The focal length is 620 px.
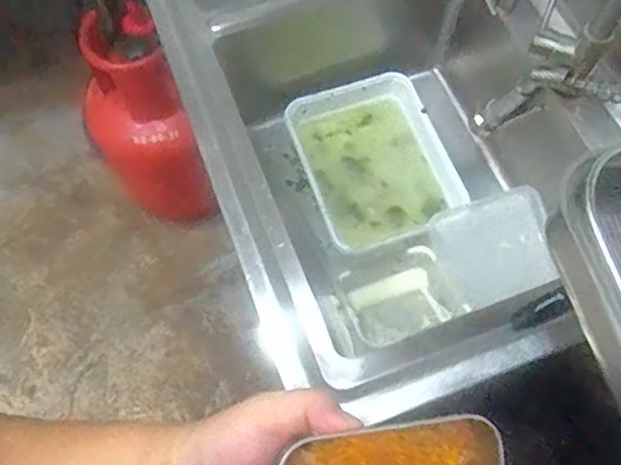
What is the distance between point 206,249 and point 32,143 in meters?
0.611

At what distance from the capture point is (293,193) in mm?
1038

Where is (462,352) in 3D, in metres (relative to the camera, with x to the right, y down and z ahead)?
(0.169, 0.133, 0.685)

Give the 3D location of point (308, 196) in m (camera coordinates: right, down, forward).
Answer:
(-0.003, -0.059, 1.022)

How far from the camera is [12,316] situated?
1480 millimetres

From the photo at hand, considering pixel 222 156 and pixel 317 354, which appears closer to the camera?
pixel 317 354

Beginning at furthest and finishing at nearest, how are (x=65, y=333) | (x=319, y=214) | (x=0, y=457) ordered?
(x=65, y=333) → (x=319, y=214) → (x=0, y=457)

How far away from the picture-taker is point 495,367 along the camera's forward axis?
67.5 centimetres

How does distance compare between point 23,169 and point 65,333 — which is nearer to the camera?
point 65,333

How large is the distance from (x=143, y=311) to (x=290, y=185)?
63.3 centimetres

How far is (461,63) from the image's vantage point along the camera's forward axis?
1054mm

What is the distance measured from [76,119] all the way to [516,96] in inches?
49.91

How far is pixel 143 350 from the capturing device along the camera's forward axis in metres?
1.454

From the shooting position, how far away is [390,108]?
1061 mm

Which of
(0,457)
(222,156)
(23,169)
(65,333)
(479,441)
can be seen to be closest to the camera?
(0,457)

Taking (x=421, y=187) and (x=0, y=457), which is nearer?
(x=0, y=457)

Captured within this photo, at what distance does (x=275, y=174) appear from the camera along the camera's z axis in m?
1.056

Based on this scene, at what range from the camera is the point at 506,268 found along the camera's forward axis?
0.939 meters

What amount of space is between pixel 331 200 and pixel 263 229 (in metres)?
0.278

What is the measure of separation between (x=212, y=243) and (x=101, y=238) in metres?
0.291

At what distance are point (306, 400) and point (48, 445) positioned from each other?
14.9cm

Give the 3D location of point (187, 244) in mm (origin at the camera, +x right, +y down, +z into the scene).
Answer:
(-305, 30, 1534)

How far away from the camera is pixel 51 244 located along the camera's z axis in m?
1.567
